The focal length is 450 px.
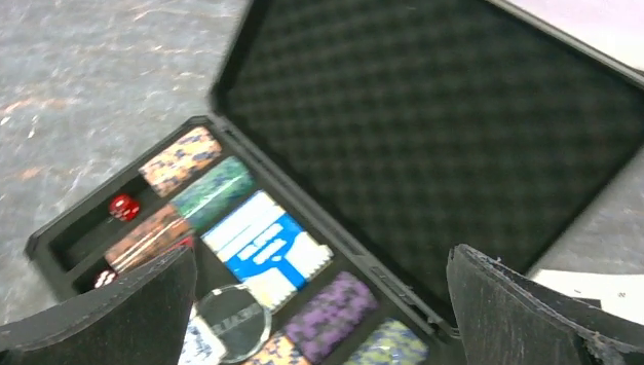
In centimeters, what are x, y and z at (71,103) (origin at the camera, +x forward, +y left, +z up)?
(55.0, 30.8, 9.7)

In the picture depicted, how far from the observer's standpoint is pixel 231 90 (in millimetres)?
451

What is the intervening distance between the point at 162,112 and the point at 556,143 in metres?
0.42

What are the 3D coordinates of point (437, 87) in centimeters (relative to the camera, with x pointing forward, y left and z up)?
(33.4, -8.6, 7.0)

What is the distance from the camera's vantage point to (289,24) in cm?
40.9

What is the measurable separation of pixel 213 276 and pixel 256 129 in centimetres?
15.1

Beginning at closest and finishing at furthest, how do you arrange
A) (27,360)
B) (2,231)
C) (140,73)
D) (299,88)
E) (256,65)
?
(27,360), (299,88), (256,65), (2,231), (140,73)

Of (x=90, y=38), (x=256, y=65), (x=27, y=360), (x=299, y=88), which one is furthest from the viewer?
(x=90, y=38)

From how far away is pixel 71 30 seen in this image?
24.31 inches

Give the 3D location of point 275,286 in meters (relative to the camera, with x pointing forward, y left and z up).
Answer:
(0.345, 0.036, -0.081)

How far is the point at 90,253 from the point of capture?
1.259 feet

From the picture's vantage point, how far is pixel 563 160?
0.29 m

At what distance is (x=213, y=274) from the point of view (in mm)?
359

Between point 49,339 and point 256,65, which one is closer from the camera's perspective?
point 49,339

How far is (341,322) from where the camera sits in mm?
323

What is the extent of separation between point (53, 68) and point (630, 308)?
0.70 metres

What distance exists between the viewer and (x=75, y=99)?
0.55 m

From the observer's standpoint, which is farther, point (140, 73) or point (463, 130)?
point (140, 73)

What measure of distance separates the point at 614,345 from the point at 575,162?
9.85 inches

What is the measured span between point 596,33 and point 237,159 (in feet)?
1.42

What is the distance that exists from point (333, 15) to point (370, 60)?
0.177 ft

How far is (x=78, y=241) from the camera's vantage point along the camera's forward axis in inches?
16.38
